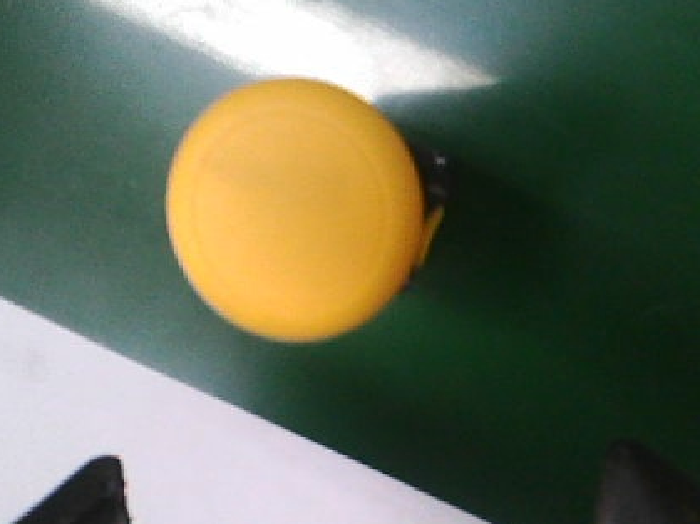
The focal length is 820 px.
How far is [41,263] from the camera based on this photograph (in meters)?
0.204

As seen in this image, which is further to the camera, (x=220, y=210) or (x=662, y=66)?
(x=662, y=66)

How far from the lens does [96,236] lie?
201 mm

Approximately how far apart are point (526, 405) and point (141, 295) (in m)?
0.097

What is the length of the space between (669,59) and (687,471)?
94 millimetres

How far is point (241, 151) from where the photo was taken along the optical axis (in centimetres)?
10.2

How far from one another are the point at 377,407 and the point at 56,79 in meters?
0.109

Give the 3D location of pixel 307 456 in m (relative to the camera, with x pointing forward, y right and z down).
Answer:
(0.279, -0.015, 0.066)

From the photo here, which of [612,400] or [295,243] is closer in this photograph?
[295,243]

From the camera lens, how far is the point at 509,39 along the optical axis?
18.2 cm

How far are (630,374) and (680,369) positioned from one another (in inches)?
0.44

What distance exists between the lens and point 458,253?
7.52 inches

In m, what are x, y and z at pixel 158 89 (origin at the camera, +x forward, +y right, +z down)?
(0.194, -0.044, -0.040)

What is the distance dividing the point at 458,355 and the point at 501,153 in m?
0.048

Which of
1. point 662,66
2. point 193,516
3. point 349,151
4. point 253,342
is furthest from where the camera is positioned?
point 193,516

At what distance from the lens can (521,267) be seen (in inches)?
7.47

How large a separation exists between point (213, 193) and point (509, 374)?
112mm

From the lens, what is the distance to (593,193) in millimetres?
185

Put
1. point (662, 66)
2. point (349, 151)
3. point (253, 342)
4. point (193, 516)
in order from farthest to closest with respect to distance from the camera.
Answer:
1. point (193, 516)
2. point (253, 342)
3. point (662, 66)
4. point (349, 151)

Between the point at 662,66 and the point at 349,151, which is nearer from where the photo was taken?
the point at 349,151

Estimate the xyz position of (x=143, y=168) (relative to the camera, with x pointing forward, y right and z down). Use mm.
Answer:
(197, -49, -22)

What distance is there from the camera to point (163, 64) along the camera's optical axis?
0.633 ft

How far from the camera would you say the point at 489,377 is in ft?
0.639
